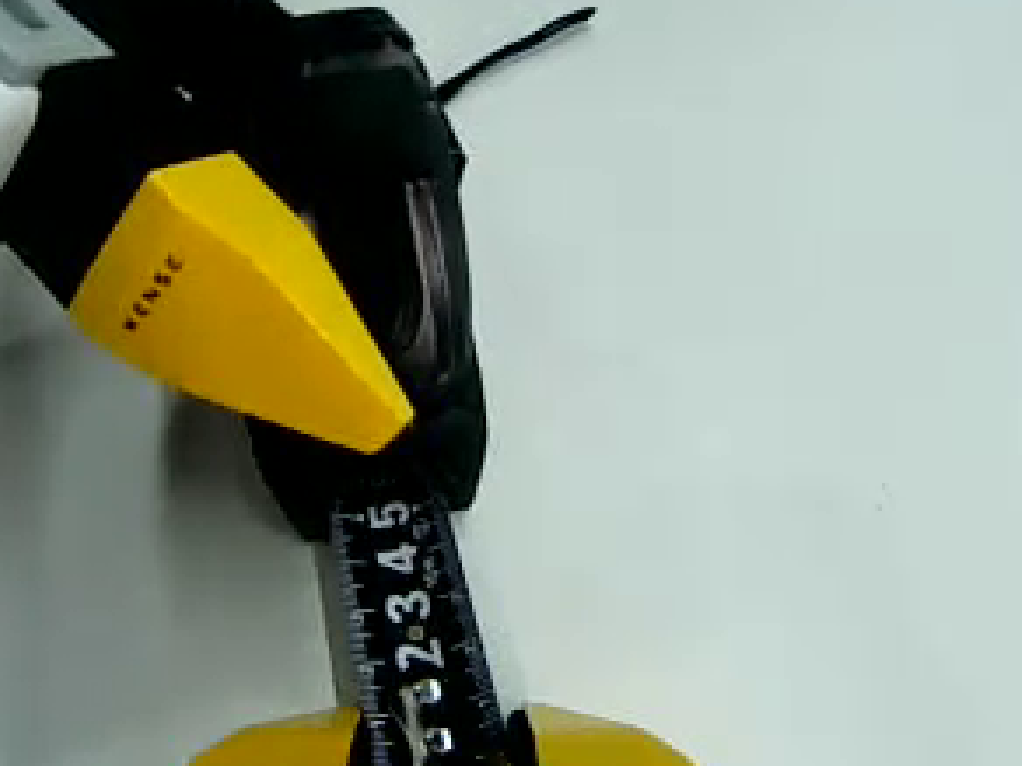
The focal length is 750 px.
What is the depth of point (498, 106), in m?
0.26
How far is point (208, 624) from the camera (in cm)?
14.2
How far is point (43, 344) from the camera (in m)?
0.20
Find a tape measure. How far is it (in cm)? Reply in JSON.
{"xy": [435, 725], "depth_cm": 11.1}
